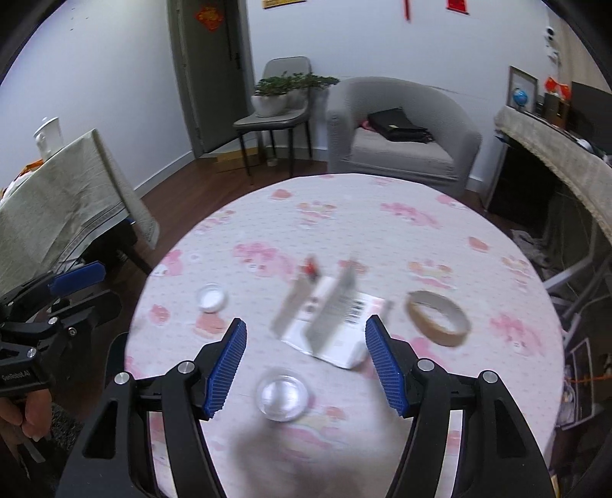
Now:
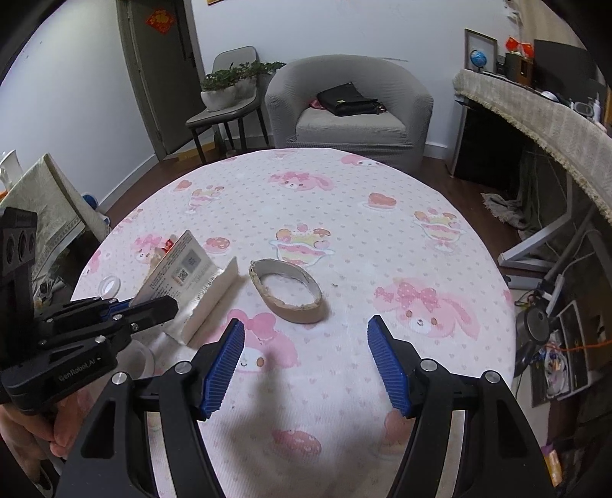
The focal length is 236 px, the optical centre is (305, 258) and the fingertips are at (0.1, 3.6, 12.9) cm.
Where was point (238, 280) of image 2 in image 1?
[386, 306]
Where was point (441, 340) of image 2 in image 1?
[527, 358]
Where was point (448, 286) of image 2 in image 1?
[528, 319]
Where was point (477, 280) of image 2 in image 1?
[543, 316]
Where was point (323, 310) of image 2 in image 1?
[465, 336]
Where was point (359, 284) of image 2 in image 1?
[479, 315]
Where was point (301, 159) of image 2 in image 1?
[402, 192]
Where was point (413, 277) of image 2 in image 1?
[508, 311]
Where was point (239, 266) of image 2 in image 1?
[385, 293]
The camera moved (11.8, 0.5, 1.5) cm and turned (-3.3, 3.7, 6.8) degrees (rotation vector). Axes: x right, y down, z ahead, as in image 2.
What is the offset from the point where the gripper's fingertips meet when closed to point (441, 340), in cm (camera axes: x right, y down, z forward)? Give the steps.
Match in image 1: (527, 358)
Lens distortion: too large to triangulate
Depth by eye ≈ 13.3 cm
Right of the camera ≈ 9.2 cm
Down from the camera ≈ 5.5 cm
Offset = (right, down, depth) − fingertips = (9.2, 5.5, 13.3) − (0.1, 3.6, 12.9) = (9.1, 1.9, 0.4) cm
Is that point where the fingertips would close? no
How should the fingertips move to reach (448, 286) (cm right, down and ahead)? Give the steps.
Match in image 1: (528, 319)
Lens distortion: too large to triangulate
Depth by eye ≈ 15.9 cm
Right of the camera ≈ 11.2 cm
Down from the camera ≈ 2.2 cm
Offset = (right, down, depth) − fingertips = (11.2, 2.2, 15.9) − (0.1, 3.6, 12.9) = (11.1, -1.4, 3.0) cm
Is that point where the fingertips would close? no
